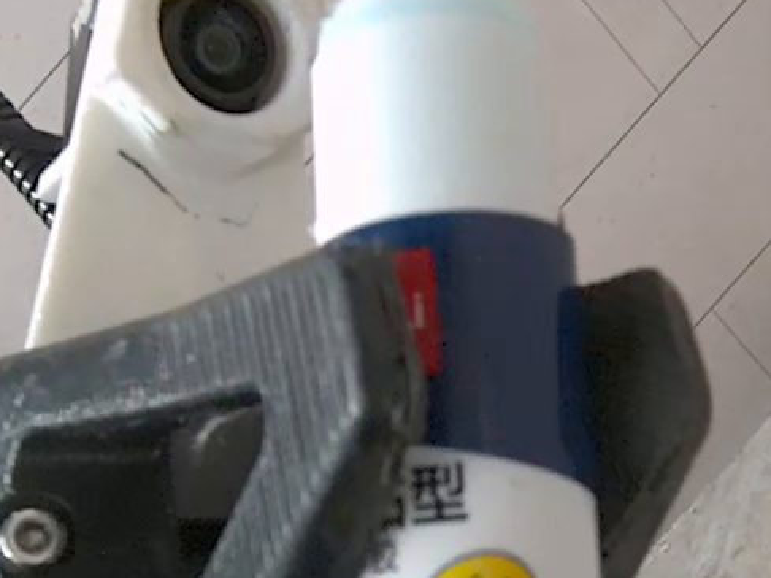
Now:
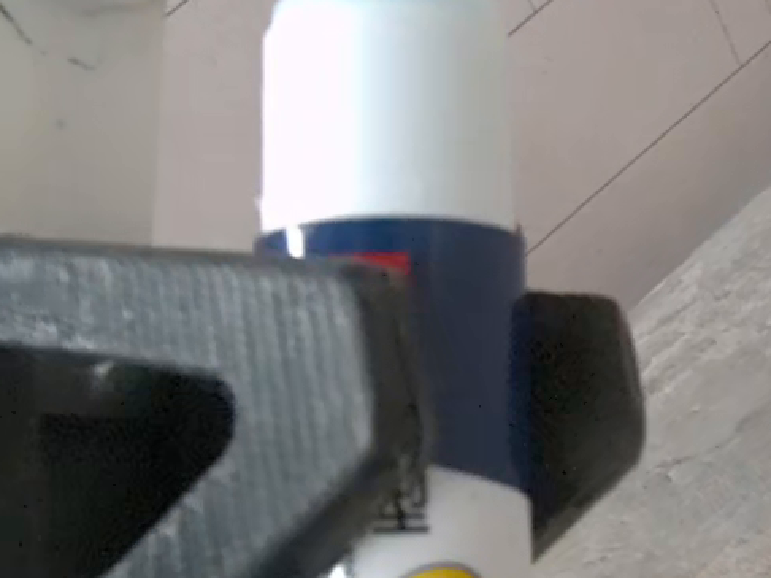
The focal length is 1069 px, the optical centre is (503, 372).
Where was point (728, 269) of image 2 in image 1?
out of view
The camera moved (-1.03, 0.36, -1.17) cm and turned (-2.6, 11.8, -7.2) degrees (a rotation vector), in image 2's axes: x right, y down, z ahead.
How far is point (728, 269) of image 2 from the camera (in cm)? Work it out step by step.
Same point in image 1: out of view, so can't triangulate
Depth ≈ 68.2 cm
